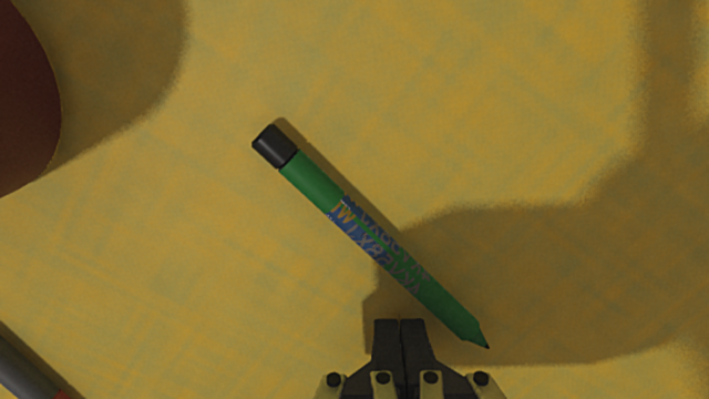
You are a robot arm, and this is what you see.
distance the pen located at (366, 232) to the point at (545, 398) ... 0.118 meters.
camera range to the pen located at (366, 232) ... 0.127 meters.
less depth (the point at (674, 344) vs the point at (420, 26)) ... The point at (420, 26).
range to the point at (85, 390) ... 0.170 meters.
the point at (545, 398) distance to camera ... 0.170 meters.
